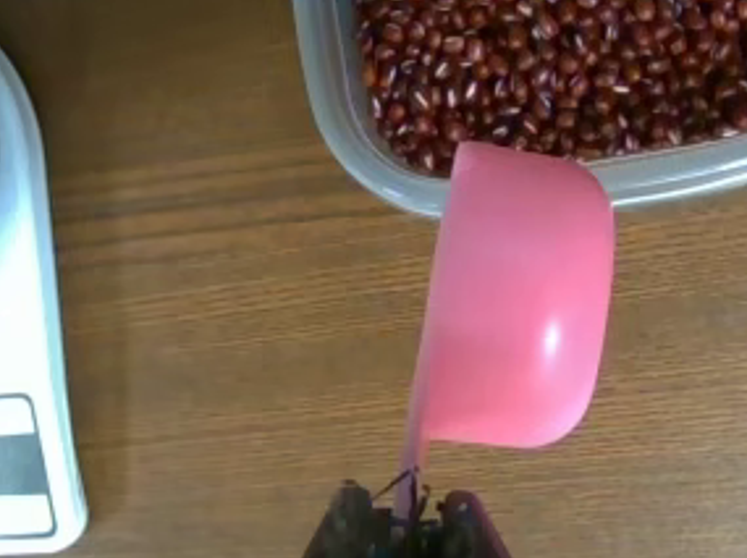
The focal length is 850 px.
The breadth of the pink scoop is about 23 mm.
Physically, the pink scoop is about 39 mm in length.
